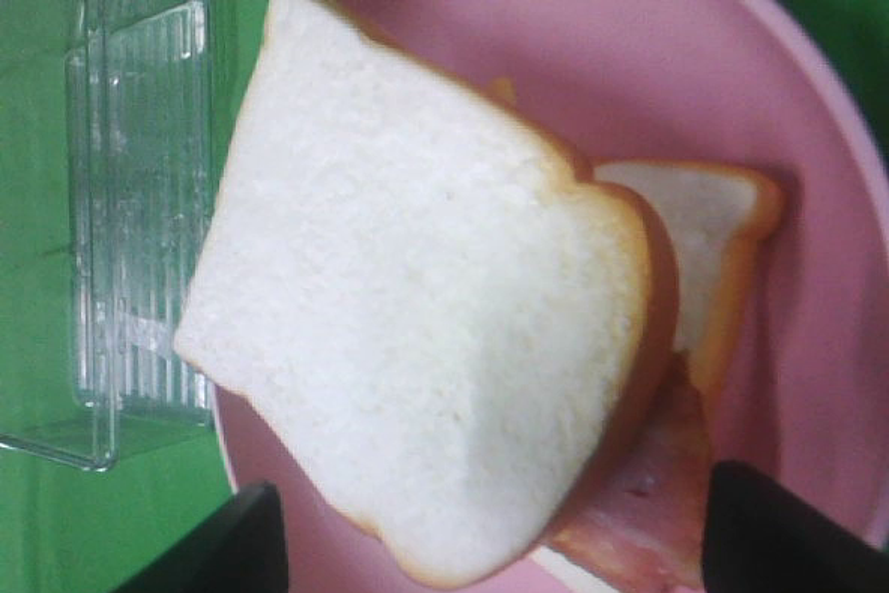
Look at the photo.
Looking at the image, does the round pink plate at <635, 78> sit to the right of the end effector? Yes or no?
Answer:
yes
distance left right from fingers to the bread slice at <442, 311>?
Answer:
left by 0.3 in
At what distance from the camera does the bread slice at <442, 311> appear?
Answer:
6.5 in
Quick one: depth of the round pink plate at <635, 78>?
Answer:
7.2 in
